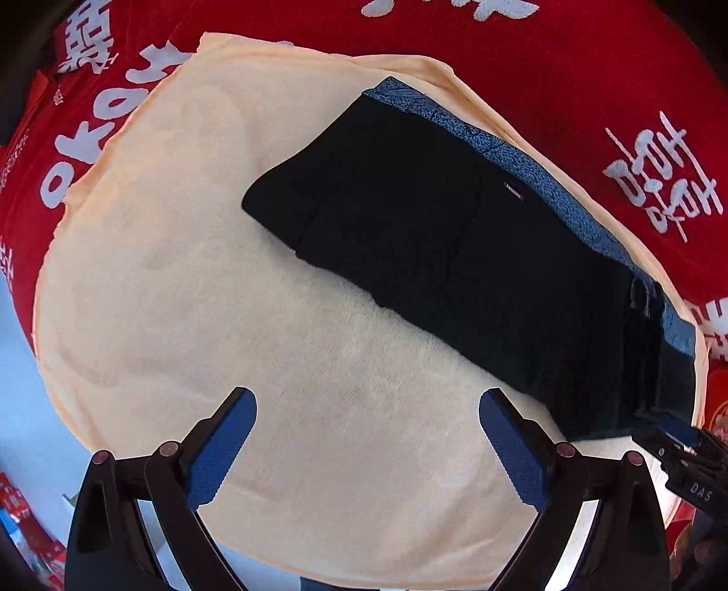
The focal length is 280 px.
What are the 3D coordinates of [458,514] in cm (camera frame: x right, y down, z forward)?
(7.3, 16.0, 16.9)

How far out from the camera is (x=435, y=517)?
6.57 inches

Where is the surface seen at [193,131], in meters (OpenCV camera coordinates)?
(-0.151, -0.157, 0.176)

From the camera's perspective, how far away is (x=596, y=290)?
0.646 ft

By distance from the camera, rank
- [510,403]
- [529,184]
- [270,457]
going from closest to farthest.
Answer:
1. [510,403]
2. [270,457]
3. [529,184]

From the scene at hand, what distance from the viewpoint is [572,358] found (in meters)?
0.180

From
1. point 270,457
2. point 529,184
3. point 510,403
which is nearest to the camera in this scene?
point 510,403

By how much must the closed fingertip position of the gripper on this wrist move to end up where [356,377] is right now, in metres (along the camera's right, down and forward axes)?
(-0.005, 0.006, 0.038)

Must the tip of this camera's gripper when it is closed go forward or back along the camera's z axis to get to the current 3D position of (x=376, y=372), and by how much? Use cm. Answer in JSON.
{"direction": "forward", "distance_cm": 4.0}

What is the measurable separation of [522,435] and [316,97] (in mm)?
278

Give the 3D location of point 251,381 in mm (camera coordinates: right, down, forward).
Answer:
(-70, 44, 160)

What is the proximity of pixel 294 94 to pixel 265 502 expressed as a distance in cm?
33.2

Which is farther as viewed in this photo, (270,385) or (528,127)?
(528,127)

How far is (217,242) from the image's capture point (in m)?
0.166

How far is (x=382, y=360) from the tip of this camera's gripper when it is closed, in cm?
4.3

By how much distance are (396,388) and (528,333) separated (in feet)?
0.335

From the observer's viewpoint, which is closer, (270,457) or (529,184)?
(270,457)

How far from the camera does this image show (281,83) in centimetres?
19.6

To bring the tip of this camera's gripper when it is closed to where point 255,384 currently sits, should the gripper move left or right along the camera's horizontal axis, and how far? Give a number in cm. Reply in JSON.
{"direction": "left", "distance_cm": 6.7}

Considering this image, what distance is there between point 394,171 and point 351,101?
0.104 m

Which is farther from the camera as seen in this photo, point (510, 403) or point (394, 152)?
point (394, 152)

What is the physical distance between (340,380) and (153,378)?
0.433 feet

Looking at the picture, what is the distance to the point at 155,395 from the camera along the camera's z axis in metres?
0.149

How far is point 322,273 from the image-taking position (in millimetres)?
172

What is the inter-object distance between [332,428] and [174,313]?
12.8cm

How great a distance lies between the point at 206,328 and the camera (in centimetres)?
15.9

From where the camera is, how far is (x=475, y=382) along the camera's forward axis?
18.0 centimetres
